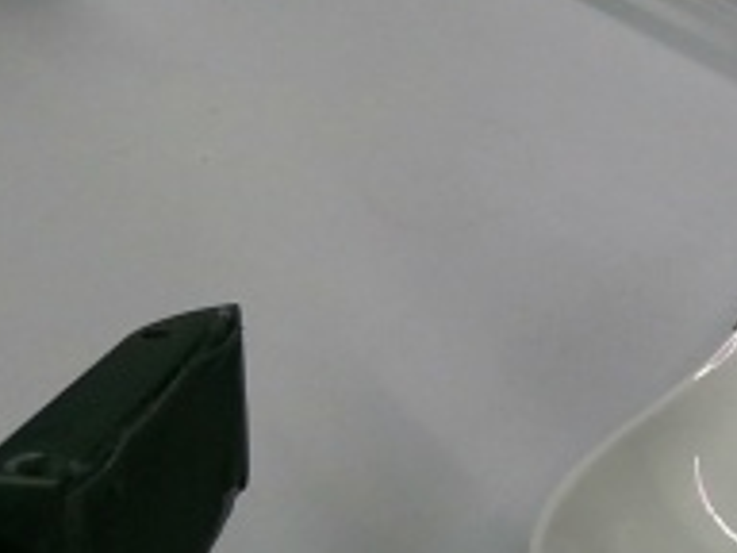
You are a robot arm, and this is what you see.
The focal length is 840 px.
Q1. Roughly how far is the spot at (700, 531) from the white ceramic spoon @ (735, 535) in the actual scene? Use a full sentence.
A1. The actual distance between the spot at (700, 531) and the white ceramic spoon @ (735, 535) is close to 0.5 cm.

Q2. whats closer to the camera the white ceramic spoon @ (735, 535) or the spot at (366, 320)
Use a full sentence.
A2. Depth-wise, of the white ceramic spoon @ (735, 535) and the spot at (366, 320), the nearer is the white ceramic spoon @ (735, 535).

Q3. Quick one: depth of the spot at (431, 355)? Use a full sentence.
A3. Relative to the camera, the spot at (431, 355) sits at a depth of 15.8 cm.

Q4. Compute the depth of the spot at (585, 374) in camera coordinates. Use a full sentence.
A4. In this image, the depth of the spot at (585, 374) is roughly 14.8 cm.

Q5. Please determine whether the spot at (358, 524) is closer to the camera than the spot at (101, 232). True or false?
A5. True

